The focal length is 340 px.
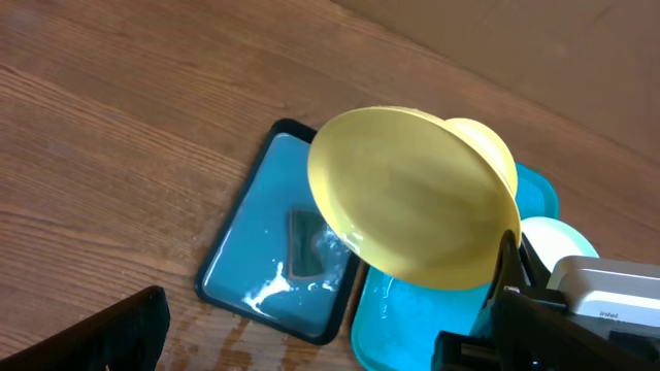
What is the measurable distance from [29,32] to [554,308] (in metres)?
0.663

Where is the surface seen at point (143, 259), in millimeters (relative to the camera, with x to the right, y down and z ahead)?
(-234, 90, 415)

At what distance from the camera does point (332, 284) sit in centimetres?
46.3

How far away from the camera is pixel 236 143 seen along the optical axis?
19.40 inches

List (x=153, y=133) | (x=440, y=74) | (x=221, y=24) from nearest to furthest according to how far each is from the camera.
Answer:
(x=153, y=133), (x=221, y=24), (x=440, y=74)

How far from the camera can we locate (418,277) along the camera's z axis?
12.62 inches

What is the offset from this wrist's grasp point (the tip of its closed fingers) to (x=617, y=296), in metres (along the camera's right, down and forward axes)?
(0.107, 0.007, 0.028)

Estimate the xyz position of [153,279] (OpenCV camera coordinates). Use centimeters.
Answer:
(-22.0, 11.5, 41.1)

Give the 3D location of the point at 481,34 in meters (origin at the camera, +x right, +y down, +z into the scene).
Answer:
(0.271, -0.275, 0.600)

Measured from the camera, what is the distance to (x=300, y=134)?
0.512 m

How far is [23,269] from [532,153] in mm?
805

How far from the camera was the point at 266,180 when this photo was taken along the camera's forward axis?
1.579 ft

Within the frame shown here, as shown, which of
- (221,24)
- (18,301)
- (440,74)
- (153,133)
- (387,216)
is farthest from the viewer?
(440,74)

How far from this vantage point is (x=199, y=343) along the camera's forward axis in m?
0.404

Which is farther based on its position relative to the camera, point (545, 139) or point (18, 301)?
point (545, 139)

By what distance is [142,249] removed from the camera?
41.8cm

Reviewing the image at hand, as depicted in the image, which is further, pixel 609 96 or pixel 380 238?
pixel 609 96

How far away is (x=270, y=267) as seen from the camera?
1.471 ft

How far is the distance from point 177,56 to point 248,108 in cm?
13.5

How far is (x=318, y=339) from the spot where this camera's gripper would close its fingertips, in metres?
0.381

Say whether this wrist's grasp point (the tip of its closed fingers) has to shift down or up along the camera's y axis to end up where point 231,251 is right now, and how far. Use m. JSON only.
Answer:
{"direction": "down", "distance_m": 0.052}

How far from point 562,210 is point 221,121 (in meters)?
0.624

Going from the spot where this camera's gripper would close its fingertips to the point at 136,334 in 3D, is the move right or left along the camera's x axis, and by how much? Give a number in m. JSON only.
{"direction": "left", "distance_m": 0.046}

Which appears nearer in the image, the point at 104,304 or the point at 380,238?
the point at 380,238

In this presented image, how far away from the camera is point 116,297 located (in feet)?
1.296

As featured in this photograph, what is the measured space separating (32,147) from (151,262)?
21.0cm

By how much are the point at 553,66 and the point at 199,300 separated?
2.317ft
